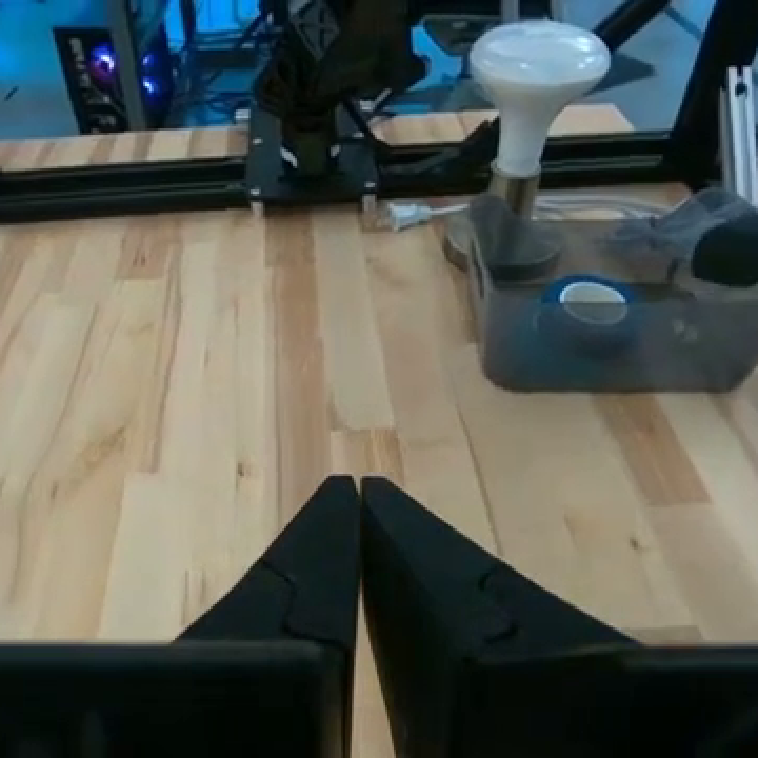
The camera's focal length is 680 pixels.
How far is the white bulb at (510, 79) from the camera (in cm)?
47.7
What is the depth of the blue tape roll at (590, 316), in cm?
43.9
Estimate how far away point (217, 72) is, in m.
2.77
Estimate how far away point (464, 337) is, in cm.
51.4
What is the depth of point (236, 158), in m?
0.71
